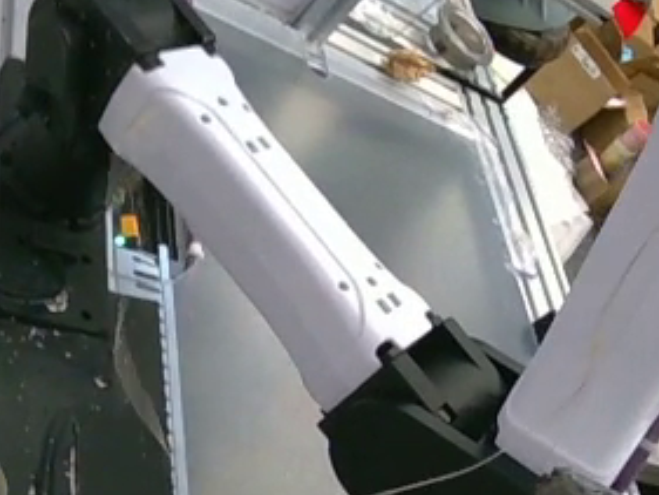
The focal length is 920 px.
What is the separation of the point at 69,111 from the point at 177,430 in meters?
0.186

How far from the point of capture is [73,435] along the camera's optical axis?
0.474m

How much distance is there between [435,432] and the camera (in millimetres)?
409

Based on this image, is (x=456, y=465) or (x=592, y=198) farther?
(x=592, y=198)

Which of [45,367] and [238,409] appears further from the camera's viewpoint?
[238,409]

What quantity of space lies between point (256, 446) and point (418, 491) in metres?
0.155

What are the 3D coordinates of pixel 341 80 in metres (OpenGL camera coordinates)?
(0.009, 0.152, -0.876)

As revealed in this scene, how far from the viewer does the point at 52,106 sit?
18.93 inches

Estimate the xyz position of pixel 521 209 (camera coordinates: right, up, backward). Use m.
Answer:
(0.193, 0.036, -0.950)

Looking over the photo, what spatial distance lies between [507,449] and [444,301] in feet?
1.229

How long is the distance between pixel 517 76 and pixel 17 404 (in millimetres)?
1449

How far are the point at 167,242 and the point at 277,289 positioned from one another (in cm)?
17.1

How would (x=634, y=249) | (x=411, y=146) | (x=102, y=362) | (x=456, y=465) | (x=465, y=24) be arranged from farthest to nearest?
(x=465, y=24) → (x=411, y=146) → (x=102, y=362) → (x=456, y=465) → (x=634, y=249)

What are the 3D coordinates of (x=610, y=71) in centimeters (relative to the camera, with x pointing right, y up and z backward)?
(99.5, 61.4, -341.3)

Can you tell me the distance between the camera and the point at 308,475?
22.20 inches

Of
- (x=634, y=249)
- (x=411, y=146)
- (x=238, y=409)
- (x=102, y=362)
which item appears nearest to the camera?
(x=634, y=249)

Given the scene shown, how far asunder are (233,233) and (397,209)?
1.188 ft

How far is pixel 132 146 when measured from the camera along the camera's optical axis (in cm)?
47.5

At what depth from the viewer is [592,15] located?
1.452 metres

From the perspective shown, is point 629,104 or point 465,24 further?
point 629,104

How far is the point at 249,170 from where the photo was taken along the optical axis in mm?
458

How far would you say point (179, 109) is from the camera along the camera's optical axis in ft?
1.510

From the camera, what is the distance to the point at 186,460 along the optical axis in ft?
1.675
